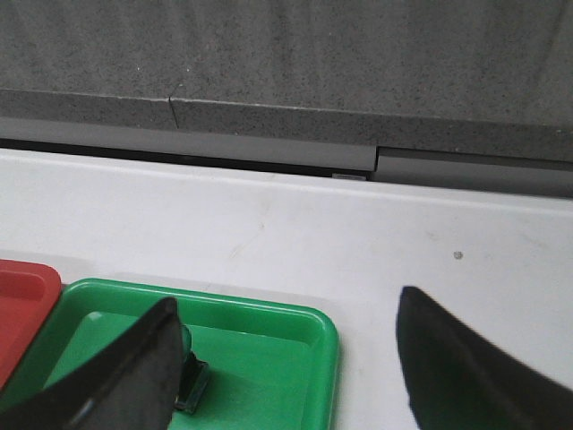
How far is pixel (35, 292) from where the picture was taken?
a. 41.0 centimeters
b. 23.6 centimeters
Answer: a
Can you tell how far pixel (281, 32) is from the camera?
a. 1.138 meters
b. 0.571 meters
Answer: b
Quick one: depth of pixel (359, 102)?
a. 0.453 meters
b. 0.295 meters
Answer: a
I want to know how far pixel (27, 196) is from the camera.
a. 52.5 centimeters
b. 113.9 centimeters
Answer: a
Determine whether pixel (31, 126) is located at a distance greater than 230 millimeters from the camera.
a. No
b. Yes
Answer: b
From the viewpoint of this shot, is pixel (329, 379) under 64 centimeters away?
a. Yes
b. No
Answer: a
